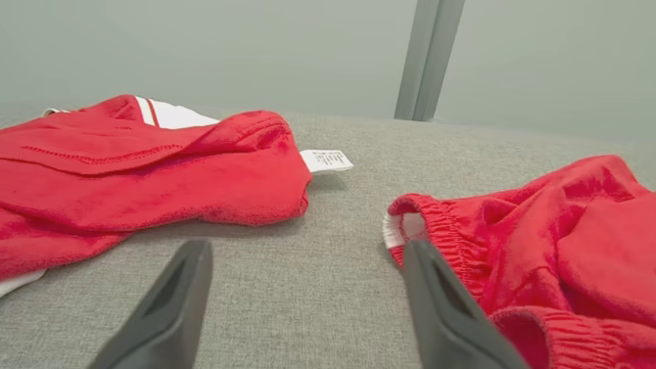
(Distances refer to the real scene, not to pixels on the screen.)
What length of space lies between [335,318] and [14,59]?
29.06 inches

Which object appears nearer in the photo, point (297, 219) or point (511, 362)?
point (511, 362)

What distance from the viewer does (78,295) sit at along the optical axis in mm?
221

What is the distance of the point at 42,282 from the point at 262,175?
134 millimetres

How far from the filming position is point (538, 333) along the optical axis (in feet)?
0.558

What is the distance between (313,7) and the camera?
2.348 ft

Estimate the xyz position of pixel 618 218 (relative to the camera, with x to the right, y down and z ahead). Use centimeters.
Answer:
(15.9, 1.9, 27.2)

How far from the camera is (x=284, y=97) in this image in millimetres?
777

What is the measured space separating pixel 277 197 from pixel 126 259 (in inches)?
3.54

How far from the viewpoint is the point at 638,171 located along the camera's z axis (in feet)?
1.375

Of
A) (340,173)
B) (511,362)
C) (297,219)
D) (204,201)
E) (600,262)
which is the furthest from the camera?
(340,173)

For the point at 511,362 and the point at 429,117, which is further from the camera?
the point at 429,117

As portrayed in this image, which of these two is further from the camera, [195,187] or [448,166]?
[448,166]

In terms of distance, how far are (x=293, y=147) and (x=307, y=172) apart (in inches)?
1.72

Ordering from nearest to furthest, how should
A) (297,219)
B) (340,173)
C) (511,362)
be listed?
1. (511,362)
2. (297,219)
3. (340,173)

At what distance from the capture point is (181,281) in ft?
0.288

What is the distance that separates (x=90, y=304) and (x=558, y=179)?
26.6cm

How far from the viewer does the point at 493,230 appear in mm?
273

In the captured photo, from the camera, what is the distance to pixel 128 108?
0.367 m

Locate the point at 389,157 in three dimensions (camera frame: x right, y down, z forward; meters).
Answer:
(0.048, -0.021, 0.386)

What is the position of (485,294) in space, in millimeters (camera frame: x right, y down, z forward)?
(75, 52, 230)

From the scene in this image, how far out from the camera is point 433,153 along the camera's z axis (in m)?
0.404

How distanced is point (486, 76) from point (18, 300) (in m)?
0.747
